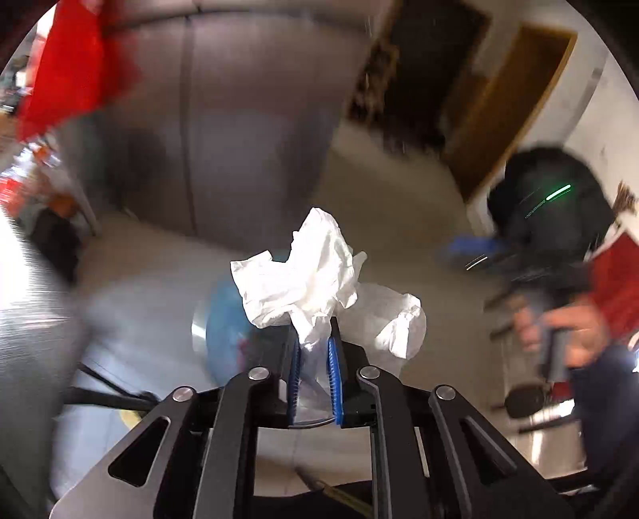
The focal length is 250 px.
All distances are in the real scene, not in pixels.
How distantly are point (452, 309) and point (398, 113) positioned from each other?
8.323 feet

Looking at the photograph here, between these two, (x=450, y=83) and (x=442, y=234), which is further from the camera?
(x=450, y=83)

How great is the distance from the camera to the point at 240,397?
6.4 centimetres

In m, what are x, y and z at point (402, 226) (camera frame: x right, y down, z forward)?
(0.503, -0.239, 1.309)

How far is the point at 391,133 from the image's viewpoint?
2.13 m

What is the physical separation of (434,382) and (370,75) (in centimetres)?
242.9

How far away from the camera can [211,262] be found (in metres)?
0.88

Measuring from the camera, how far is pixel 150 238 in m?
0.87

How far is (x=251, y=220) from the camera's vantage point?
2.486ft

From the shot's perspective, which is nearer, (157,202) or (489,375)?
(157,202)

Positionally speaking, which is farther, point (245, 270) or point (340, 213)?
point (340, 213)

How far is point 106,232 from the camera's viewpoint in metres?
0.81

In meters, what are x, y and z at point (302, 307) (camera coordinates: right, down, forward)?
(-0.005, 0.019, 0.117)

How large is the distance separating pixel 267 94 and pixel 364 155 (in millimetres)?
1417

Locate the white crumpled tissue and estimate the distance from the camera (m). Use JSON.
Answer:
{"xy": [303, 280], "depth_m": 0.123}

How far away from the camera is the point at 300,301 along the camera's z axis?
0.388 feet

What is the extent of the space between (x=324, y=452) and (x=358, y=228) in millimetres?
998

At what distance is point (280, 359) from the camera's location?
3.48 inches
